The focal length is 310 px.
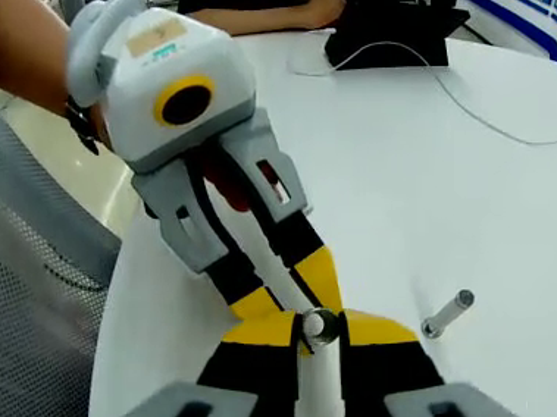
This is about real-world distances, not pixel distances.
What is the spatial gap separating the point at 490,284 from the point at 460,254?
38 millimetres

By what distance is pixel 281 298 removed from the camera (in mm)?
221

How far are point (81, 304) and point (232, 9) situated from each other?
60.0 centimetres

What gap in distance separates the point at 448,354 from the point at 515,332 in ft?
0.208

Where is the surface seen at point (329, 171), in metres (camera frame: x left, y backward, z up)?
(-0.051, -0.302, 0.037)

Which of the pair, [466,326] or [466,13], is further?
[466,13]

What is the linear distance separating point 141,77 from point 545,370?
1.029ft

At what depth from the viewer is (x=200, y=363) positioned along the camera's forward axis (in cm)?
19.0

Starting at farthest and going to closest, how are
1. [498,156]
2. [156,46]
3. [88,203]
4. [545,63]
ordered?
[88,203] → [545,63] → [498,156] → [156,46]

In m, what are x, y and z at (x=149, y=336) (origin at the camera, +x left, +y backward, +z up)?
(0.097, -0.202, -0.097)

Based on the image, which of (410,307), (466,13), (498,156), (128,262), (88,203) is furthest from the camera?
(88,203)

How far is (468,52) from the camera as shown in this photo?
519 mm

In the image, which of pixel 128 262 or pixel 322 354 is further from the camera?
pixel 128 262

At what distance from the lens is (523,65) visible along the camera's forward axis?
500 mm

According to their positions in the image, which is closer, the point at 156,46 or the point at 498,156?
the point at 156,46

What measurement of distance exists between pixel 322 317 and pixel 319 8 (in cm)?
60.3

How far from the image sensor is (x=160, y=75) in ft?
0.315

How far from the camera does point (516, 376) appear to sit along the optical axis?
0.155 m

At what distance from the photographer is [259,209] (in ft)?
0.530

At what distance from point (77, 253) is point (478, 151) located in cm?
43.3

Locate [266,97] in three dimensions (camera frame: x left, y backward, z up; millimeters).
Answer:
(18, -394, 146)

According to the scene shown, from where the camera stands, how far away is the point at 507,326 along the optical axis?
0.182 m

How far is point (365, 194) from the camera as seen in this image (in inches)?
11.02
